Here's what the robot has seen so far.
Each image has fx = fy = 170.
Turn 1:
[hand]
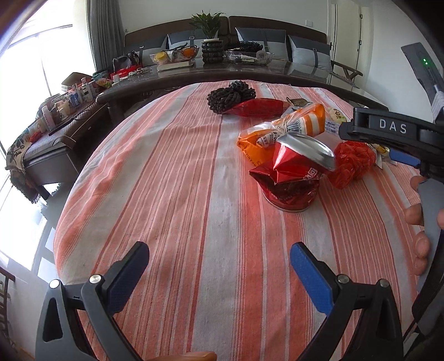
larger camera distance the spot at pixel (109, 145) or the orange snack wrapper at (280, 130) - The spot at pixel (109, 145).
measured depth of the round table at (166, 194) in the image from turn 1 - 0.159 metres.
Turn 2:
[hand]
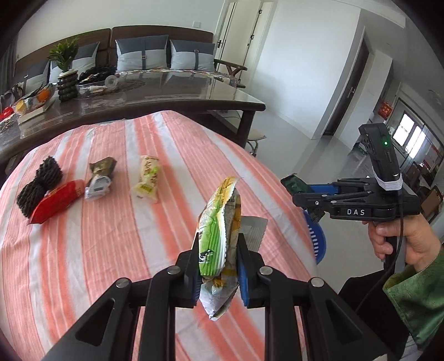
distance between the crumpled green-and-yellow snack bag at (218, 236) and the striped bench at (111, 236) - 0.169 metres.
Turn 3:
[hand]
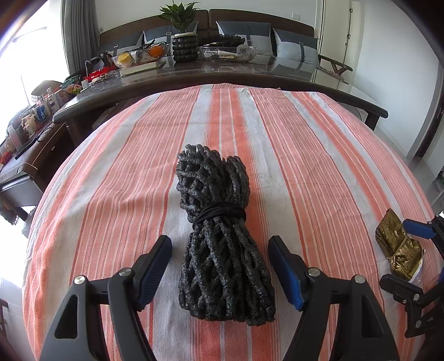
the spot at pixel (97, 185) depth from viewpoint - 0.152 metres.
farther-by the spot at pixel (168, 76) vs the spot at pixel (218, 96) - 0.057 metres.
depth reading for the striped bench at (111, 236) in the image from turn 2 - 0.183 metres.
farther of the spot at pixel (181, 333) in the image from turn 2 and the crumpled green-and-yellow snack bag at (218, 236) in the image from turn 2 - The spot at pixel (181, 333) in the image from turn 2.
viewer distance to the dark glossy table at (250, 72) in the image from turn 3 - 0.367 metres.
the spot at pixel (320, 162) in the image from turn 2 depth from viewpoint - 1.590 metres.
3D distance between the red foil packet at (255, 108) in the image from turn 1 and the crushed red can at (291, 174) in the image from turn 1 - 0.160 metres.
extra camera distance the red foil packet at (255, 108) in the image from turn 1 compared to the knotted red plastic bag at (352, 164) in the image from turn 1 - 0.092 metres.
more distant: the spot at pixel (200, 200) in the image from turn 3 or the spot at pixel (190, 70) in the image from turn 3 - The spot at pixel (190, 70) in the image from turn 3.
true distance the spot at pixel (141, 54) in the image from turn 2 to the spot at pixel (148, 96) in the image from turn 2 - 1.394 metres.
